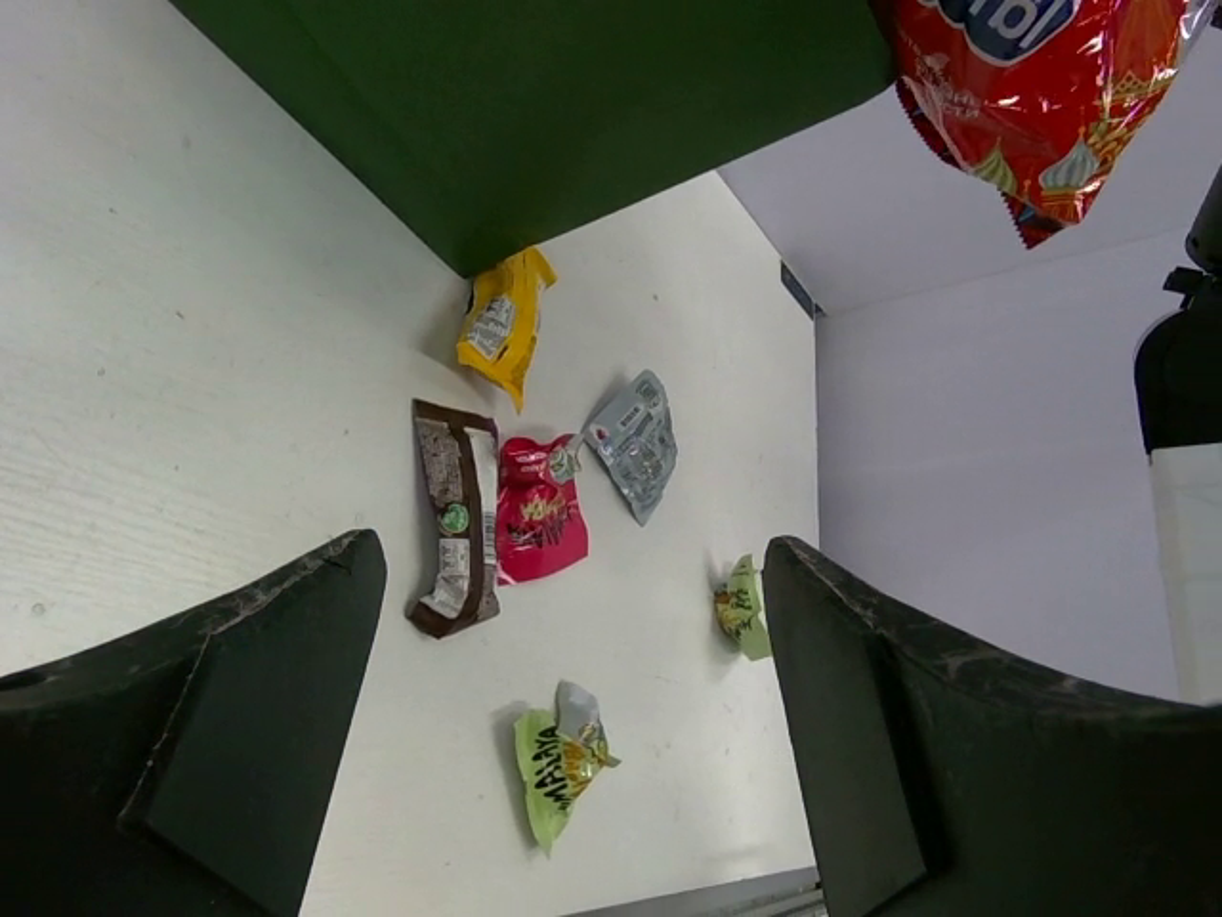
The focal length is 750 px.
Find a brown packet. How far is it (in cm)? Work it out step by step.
Position in the image: (455, 440)
Edge pixels: (452, 633), (458, 412)
Apparent span = √((458 - 452)² + (633 - 412)²) = 221 px
Real span ≈ 13.0 cm
Depth = focal length × real span / apparent span = 750 × 13.0 / 221 = 44.1 cm
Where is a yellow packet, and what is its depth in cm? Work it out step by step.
Position in the image: (499, 335)
Edge pixels: (469, 314), (537, 332)
Apparent span = √((537 - 469)² + (332 - 314)²) = 70 px
Real span ≈ 4.2 cm
Depth = focal length × real span / apparent span = 750 × 4.2 / 70 = 45.0 cm
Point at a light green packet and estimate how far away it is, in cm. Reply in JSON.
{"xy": [562, 746], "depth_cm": 45.2}
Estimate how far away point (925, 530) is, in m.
0.90
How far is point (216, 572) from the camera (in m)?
0.32
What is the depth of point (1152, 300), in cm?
83.5
